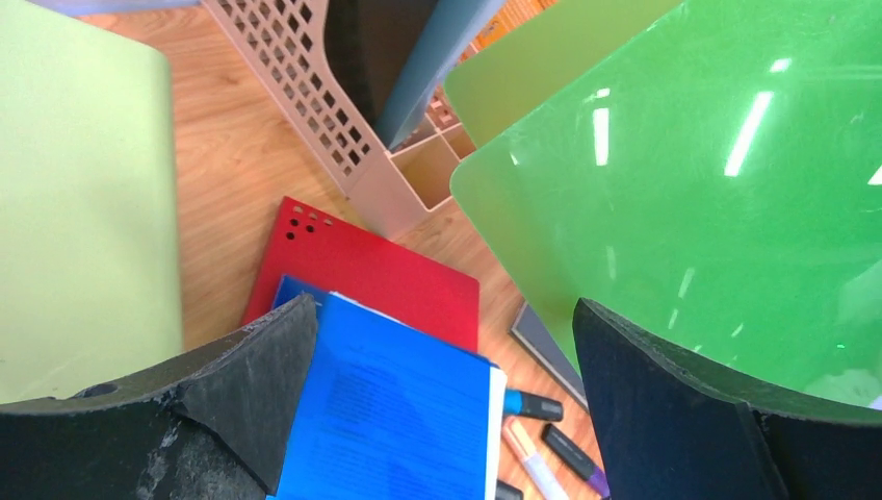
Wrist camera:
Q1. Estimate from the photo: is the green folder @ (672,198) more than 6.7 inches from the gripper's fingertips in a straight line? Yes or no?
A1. no

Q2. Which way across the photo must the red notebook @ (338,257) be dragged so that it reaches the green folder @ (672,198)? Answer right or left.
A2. right

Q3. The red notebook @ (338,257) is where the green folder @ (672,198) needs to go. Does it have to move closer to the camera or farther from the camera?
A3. farther

